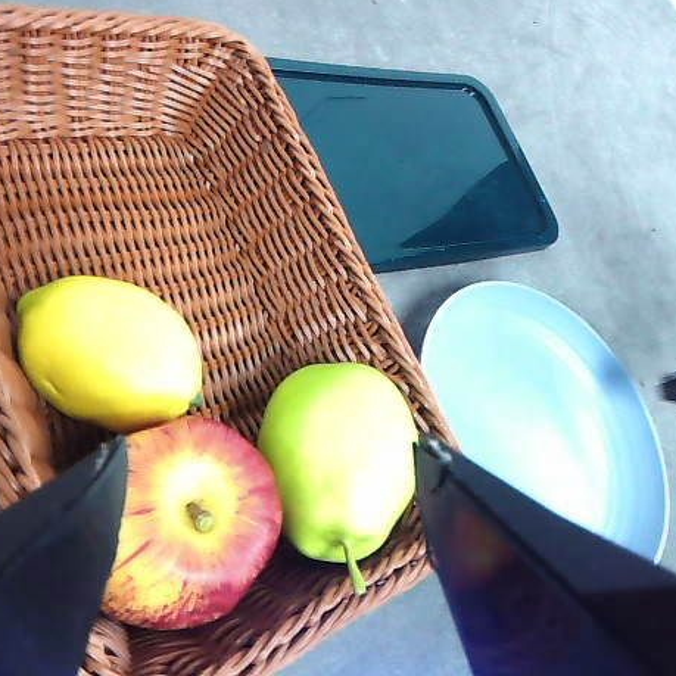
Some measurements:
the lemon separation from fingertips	0.145 metres
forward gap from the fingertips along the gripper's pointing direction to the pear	0.118 metres
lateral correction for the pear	right: 0.026 metres
